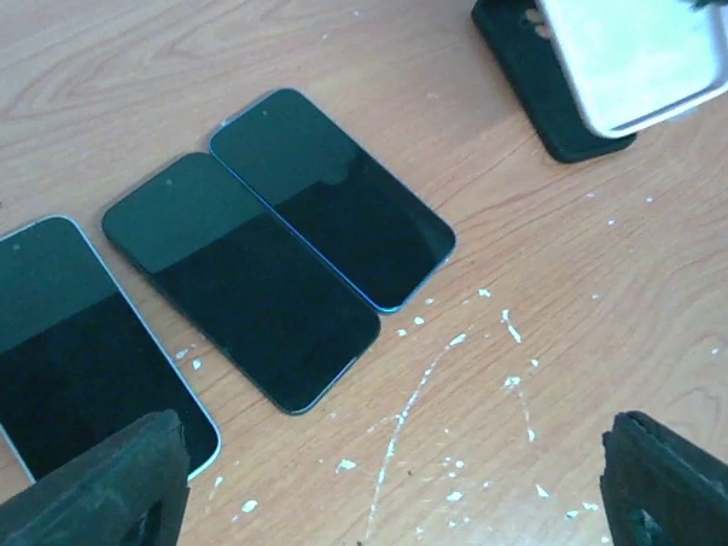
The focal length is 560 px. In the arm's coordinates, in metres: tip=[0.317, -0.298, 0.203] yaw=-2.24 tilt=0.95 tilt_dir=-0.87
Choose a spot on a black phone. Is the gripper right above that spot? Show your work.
Black phone: pixel (235, 270)
Going straight down, the gripper lands at: (288, 506)
Error right in the picture ≈ -0.038 m
Error up in the picture ≈ 0.110 m
Picture right, in the arm's axes = (cos(yaw), sin(yaw)) = (cos(-2.24), sin(-2.24)) = (-0.620, -0.784)
Picture up, in the arm's axes = (-sin(yaw), cos(yaw)) = (0.784, -0.620)
Move = error right × picture right + error up × picture up = -0.038 × (-0.620, -0.784) + 0.110 × (0.784, -0.620) = (0.110, -0.038) m
New position = tip + move = (0.317, -0.298) + (0.110, -0.038) = (0.427, -0.336) m
Length of the move = √(0.110² + (-0.038)²) = 0.116 m
Lined up (within 0.02 m)? 0.116 ≥ 0.02, so no
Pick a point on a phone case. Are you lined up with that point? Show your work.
Phone case: pixel (512, 27)
Going straight down, the gripper lands at: (288, 506)
Error right in the picture ≈ 0.144 m
Error up in the picture ≈ 0.337 m
Picture right, in the arm's axes = (cos(yaw), sin(yaw)) = (cos(-2.24), sin(-2.24)) = (-0.620, -0.784)
Picture up, in the arm's axes = (-sin(yaw), cos(yaw)) = (0.784, -0.620)
Move = error right × picture right + error up × picture up = 0.144 × (-0.620, -0.784) + 0.337 × (0.784, -0.620) = (0.175, -0.322) m
New position = tip + move = (0.317, -0.298) + (0.175, -0.322) = (0.492, -0.620) m
Length of the move = √(0.175² + (-0.322)²) = 0.366 m
Lined up (within 0.02 m)? 0.366 ≥ 0.02, so no
